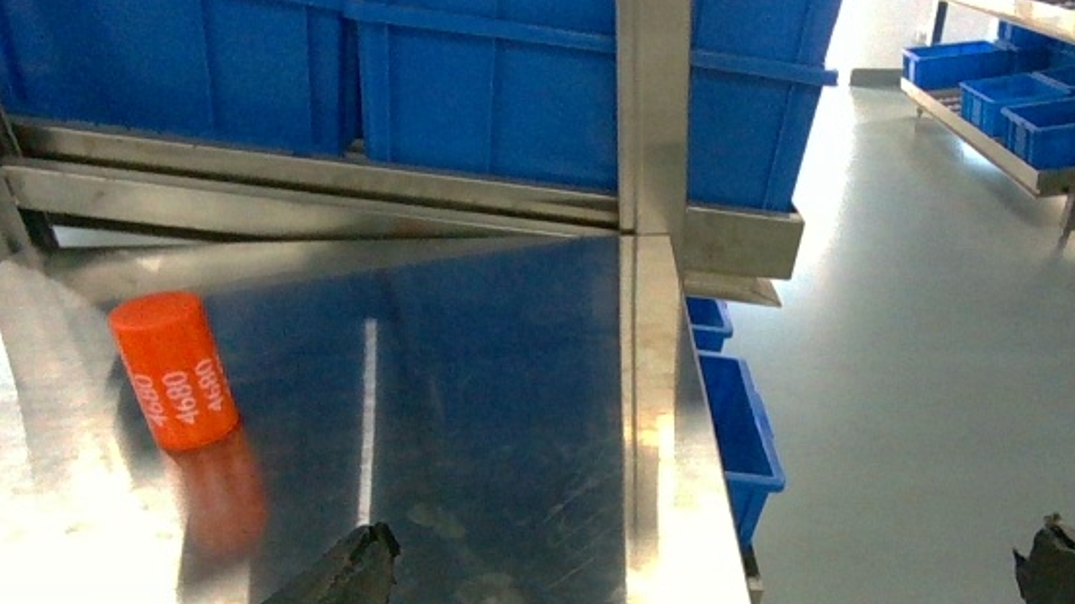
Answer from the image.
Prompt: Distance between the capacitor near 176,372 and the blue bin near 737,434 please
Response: 36.4 inches

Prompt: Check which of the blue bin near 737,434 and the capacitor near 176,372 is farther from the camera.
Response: the blue bin

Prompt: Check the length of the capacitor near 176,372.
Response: 3.7 inches

